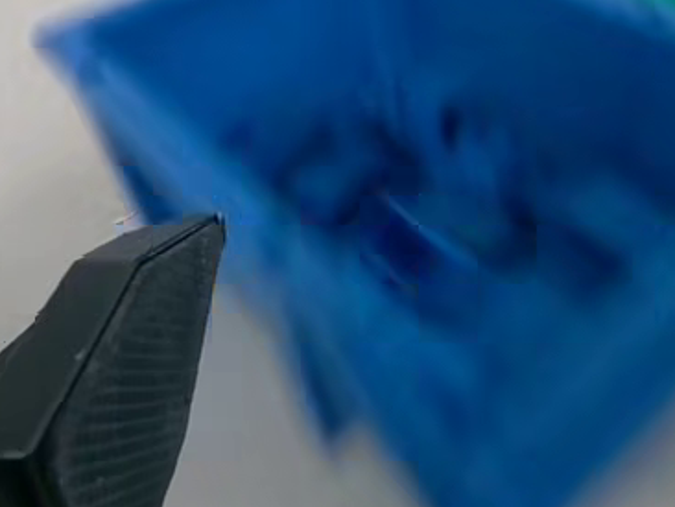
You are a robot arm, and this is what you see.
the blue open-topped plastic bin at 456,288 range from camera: 0.200m
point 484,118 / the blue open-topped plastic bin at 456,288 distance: 0.066m
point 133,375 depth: 0.075m
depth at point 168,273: 0.084m
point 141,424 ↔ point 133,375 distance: 0.006m
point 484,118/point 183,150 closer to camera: point 183,150
